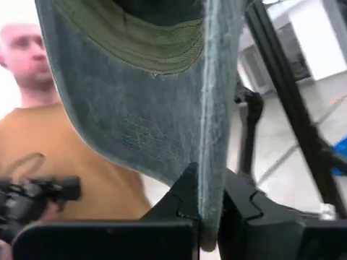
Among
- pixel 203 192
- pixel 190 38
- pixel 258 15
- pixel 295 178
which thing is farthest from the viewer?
pixel 295 178

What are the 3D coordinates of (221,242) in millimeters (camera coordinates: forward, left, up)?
(77, -16, -38)

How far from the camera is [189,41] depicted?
132mm

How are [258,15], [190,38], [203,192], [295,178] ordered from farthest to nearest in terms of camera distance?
[295,178] > [258,15] > [190,38] > [203,192]

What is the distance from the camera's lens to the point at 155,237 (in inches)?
1.35

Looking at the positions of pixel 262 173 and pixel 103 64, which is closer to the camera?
pixel 103 64

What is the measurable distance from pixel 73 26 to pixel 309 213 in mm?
716

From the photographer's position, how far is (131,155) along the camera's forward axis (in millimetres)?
157

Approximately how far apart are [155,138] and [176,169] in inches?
0.94

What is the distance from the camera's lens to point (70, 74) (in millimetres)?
148

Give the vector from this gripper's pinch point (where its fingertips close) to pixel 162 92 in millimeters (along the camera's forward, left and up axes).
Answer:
(35, 20, 42)

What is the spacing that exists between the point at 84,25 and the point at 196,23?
0.068 metres

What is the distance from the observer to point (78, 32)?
14.3 cm

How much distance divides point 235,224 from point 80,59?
5.23 inches

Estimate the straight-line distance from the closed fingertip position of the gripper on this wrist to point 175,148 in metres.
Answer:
0.039

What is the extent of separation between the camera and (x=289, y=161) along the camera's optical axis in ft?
9.607

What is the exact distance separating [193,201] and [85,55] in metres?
0.121

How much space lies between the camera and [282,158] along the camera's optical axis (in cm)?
302.6

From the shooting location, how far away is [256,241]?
0.051 meters

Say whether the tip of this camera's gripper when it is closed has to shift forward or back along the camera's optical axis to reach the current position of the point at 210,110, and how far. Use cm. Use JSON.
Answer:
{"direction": "back", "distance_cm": 4.8}

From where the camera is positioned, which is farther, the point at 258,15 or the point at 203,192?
the point at 258,15

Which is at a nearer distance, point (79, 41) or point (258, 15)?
point (79, 41)

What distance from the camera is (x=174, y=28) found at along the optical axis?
0.445 feet

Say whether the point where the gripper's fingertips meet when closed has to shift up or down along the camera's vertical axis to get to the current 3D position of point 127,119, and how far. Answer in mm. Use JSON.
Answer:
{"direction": "up", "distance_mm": 26}

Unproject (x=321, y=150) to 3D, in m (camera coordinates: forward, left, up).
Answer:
(0.469, -0.306, -0.043)

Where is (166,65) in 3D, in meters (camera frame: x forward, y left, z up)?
(0.140, 0.004, 0.039)

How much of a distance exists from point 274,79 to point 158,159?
41.3 cm
